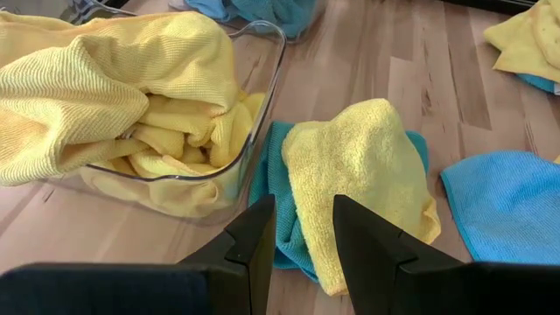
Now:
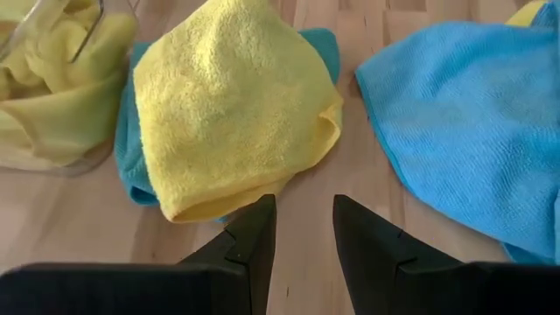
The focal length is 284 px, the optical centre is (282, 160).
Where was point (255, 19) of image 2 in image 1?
[393, 133]
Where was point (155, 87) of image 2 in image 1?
[312, 174]
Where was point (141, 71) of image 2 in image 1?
[296, 155]
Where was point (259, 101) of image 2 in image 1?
[386, 197]
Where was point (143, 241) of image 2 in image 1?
[271, 299]
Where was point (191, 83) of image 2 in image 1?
[344, 178]
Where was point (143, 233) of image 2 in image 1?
[269, 292]
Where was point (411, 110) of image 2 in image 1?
[492, 219]
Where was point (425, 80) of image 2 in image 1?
[503, 196]
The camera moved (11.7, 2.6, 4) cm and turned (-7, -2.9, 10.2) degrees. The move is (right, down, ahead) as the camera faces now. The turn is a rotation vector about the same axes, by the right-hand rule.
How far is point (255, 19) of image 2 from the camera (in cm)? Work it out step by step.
Same point in image 1: (393, 133)
Lens distortion: small
Corrected for the turn = (393, 133) rotated by (7, 2.9, -10.2) degrees = (403, 75)
Parallax in x = 403 − 255 = 148 px
Pixels from centre = 403 − 282 = 121 px
Depth = (focal length × move right − pixels from centre × move ahead) ÷ parallax = (284 × 11.7 − 121 × 4) ÷ 148 = (3322.8 − 484) ÷ 148 = 2838.8 ÷ 148 = 19.2 cm
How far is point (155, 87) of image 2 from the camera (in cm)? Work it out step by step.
Same point in image 1: (312, 174)
Lens distortion: small
Corrected for the turn = (312, 174) rotated by (7, 2.9, -10.2) degrees = (326, 133)
Parallax in x = 326 − 155 = 171 px
Pixels from centre = 326 − 282 = 44 px
Depth = (focal length × move right − pixels from centre × move ahead) ÷ parallax = (284 × 11.7 − 44 × 4) ÷ 171 = (3322.8 − 176) ÷ 171 = 3146.8 ÷ 171 = 18.4 cm
